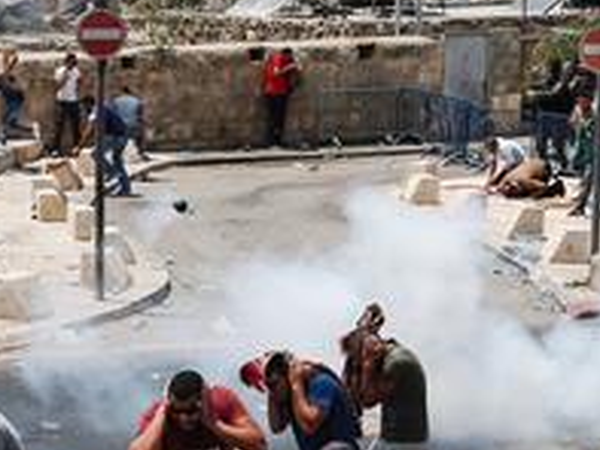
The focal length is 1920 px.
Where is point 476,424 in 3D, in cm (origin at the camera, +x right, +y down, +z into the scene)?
(110, 124, 1187)

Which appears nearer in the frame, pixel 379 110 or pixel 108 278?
pixel 108 278

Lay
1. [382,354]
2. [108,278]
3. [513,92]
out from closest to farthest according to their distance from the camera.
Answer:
[382,354] < [108,278] < [513,92]

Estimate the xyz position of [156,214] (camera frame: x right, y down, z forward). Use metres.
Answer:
(-1.48, -0.11, 20.10)

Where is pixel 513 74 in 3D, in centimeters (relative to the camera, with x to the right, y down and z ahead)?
(315, -223, 2828)

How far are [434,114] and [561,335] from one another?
38.6 feet

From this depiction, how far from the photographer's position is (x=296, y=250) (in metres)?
17.8

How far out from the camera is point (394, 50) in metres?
26.0

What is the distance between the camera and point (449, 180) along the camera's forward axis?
72.1 ft

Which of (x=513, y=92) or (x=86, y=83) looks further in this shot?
(x=513, y=92)

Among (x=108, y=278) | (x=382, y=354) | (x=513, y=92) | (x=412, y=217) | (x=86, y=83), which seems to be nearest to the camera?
(x=382, y=354)

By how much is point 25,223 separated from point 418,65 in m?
8.86

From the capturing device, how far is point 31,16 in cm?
6647

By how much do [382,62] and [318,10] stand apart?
555 inches

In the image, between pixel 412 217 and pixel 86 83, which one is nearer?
pixel 412 217

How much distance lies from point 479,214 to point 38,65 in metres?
7.50

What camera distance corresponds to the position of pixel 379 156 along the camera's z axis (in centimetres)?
2489

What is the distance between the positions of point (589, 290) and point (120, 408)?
15.6 feet

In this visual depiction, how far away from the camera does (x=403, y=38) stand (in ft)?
88.0

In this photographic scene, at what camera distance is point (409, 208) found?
19.9 meters

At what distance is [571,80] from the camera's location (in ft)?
73.0

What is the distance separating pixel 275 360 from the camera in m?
8.21

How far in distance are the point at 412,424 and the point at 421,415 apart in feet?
0.21
